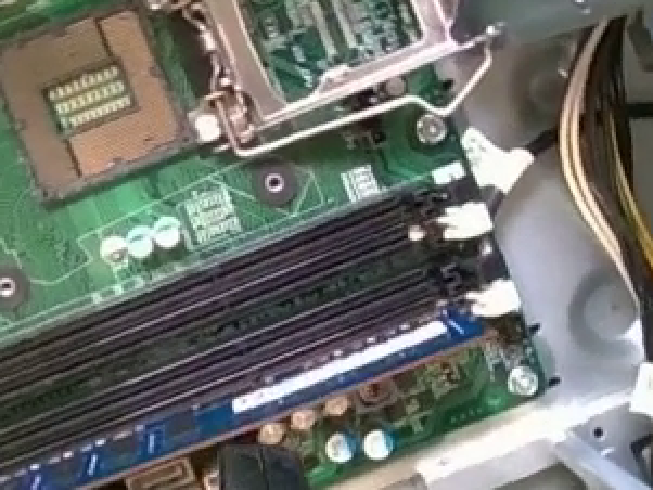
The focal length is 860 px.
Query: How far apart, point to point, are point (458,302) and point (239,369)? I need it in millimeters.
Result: 58 millimeters
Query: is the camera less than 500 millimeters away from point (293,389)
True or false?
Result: True
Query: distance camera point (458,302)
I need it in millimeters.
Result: 223 millimeters
